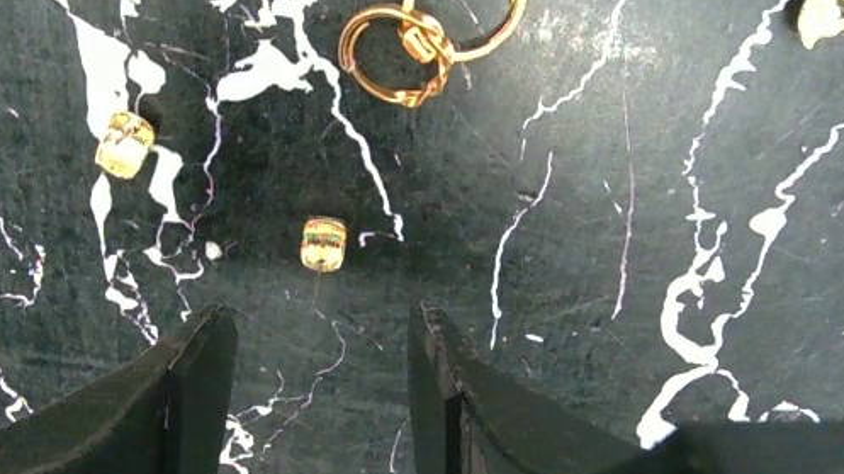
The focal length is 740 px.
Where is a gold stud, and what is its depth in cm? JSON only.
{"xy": [121, 155], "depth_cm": 15.5}
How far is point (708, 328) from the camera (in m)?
0.176
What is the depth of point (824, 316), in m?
0.172
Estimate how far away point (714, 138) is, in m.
0.149
